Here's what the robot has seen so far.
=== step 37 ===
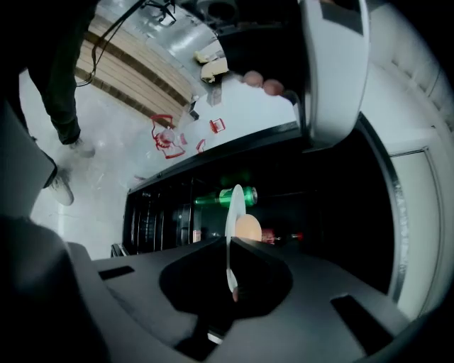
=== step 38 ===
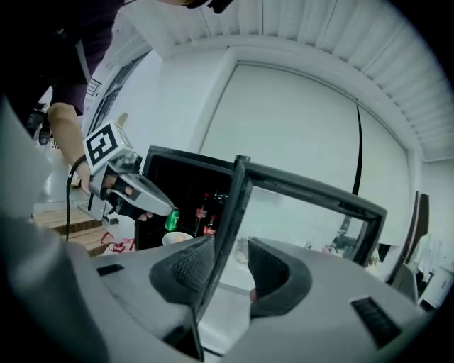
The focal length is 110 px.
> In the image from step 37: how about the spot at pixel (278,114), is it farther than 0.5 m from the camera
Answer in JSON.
{"estimate": true}
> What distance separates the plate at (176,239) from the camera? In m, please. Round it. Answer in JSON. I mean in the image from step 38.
{"estimate_m": 0.45}
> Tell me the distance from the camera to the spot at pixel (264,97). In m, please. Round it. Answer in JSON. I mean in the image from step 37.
{"estimate_m": 0.86}
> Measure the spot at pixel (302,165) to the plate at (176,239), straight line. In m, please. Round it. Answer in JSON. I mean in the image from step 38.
{"estimate_m": 1.14}
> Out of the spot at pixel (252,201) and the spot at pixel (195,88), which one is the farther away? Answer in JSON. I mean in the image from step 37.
{"estimate": "spot at pixel (195,88)"}
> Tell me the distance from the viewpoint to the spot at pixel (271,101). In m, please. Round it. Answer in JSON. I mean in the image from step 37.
{"estimate_m": 0.81}
